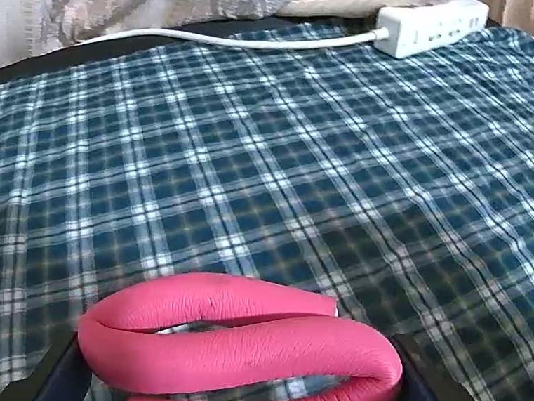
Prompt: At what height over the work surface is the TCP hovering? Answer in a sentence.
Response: I'd estimate 1.9 inches.

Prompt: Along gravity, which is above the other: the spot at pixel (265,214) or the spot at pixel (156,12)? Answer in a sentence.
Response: The spot at pixel (156,12) is higher.

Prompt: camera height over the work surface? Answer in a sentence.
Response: It's 6.5 inches up.

